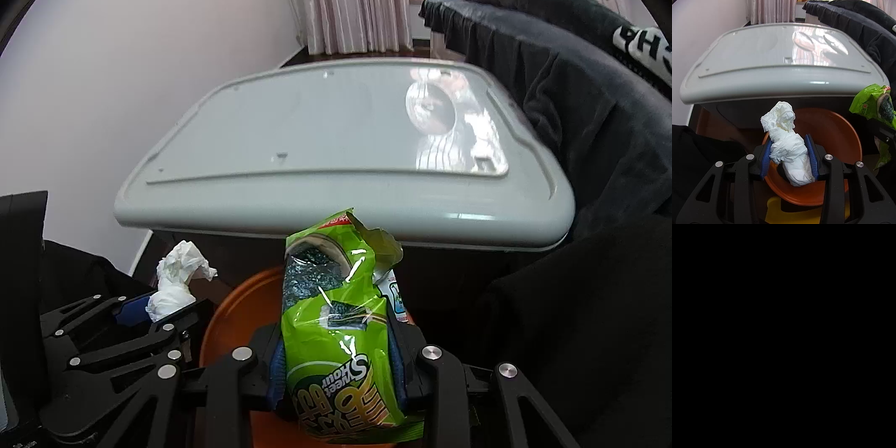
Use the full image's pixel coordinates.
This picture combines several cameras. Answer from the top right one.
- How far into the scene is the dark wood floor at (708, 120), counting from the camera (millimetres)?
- Around 556 mm
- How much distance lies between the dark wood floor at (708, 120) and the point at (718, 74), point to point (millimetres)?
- Around 496 mm
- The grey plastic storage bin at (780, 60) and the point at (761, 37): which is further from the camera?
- The point at (761, 37)
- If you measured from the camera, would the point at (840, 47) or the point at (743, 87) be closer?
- The point at (743, 87)
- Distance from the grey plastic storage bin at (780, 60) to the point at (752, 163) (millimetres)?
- Around 220 mm
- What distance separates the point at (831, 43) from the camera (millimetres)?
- Around 296 mm
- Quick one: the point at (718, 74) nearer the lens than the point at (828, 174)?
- Nope
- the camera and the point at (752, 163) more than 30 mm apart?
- Yep
